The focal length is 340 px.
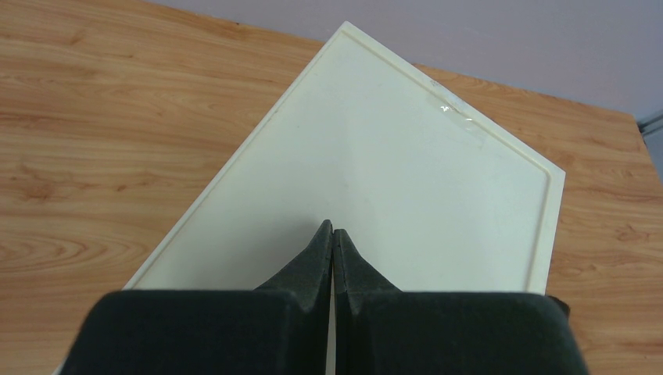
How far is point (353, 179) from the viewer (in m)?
0.168

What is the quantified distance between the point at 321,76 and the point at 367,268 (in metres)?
0.122

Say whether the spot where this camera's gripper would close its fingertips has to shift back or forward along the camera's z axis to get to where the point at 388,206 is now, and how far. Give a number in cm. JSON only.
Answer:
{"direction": "forward", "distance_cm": 1.9}

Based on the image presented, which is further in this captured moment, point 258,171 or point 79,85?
point 79,85

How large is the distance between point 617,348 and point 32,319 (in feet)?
2.301

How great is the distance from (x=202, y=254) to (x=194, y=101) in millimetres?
334

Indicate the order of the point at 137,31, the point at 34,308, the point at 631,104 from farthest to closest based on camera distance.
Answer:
the point at 631,104 > the point at 137,31 > the point at 34,308

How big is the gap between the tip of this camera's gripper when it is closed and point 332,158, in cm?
3.9

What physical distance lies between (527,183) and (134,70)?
435 mm

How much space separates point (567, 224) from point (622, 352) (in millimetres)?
192

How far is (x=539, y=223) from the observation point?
190 millimetres

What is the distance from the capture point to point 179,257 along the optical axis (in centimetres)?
13.1

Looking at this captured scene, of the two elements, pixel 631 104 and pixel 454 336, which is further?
pixel 631 104

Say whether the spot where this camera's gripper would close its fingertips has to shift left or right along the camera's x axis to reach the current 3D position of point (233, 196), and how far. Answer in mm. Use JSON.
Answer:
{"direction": "left", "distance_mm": 45}

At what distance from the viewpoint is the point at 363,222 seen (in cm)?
16.2

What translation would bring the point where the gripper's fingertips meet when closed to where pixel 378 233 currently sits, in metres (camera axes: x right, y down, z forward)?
(0.020, 0.002, 0.012)

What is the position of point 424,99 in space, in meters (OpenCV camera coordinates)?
(0.052, -0.054, 0.199)

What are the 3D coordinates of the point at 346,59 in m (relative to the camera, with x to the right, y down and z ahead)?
(0.005, -0.075, 0.192)

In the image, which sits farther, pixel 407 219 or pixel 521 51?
pixel 521 51

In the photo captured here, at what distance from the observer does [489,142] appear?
201 millimetres

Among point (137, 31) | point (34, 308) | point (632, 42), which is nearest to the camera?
point (34, 308)

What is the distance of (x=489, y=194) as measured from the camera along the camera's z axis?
188 millimetres

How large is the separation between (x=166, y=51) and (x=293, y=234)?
39.4 cm

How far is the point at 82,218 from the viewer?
0.331m

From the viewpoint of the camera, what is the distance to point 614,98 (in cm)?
67.3

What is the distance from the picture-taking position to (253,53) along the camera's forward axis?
18.45 inches

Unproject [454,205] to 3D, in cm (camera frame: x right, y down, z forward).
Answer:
(6.2, 0.8, 17.9)
